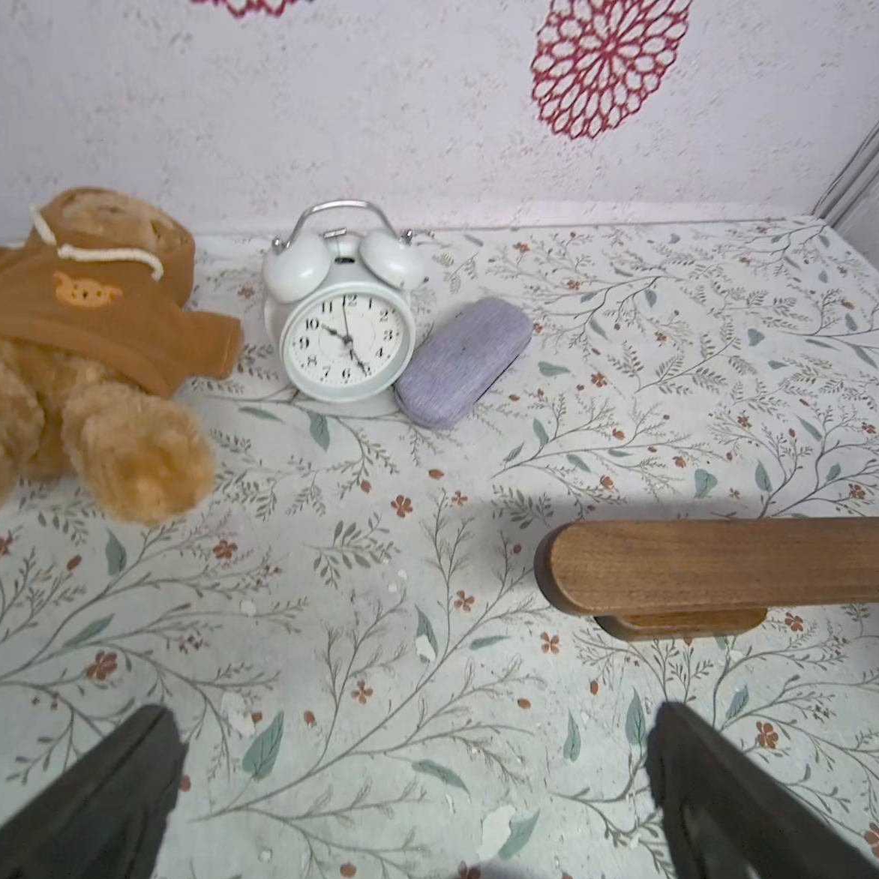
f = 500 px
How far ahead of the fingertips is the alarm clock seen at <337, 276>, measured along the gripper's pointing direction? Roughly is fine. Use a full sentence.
Projected onto the approach axis, the distance from the fingertips to the alarm clock seen at <337, 276> comes to 0.28m.

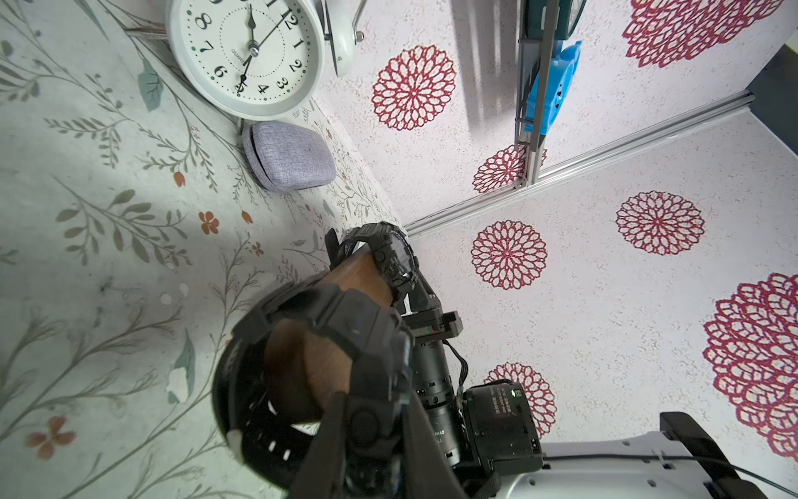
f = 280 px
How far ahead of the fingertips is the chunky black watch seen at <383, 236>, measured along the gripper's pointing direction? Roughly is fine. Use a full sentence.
Projected onto the approach axis, the distance from the fingertips to the chunky black watch seen at <383, 236> comes to 0.15m.

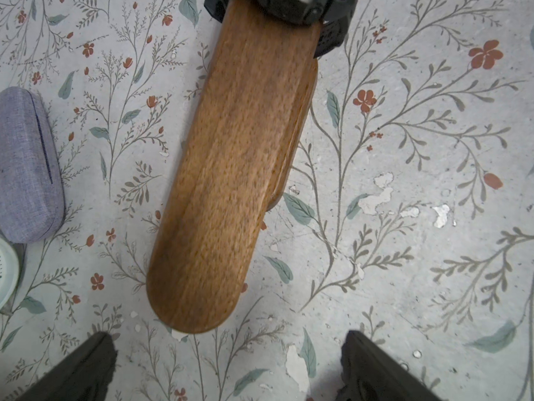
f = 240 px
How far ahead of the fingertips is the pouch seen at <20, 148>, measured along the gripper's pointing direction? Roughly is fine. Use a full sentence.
Projected onto the approach axis, the distance from the fingertips to the pouch seen at <20, 148> comes to 0.16m.

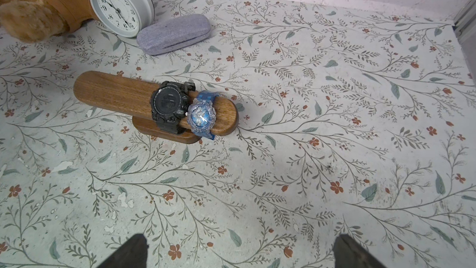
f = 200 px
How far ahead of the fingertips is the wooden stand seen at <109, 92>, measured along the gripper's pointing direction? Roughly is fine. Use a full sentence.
Projected onto the approach axis, the distance from the fingertips to the wooden stand seen at <109, 92> comes to 0.23m.

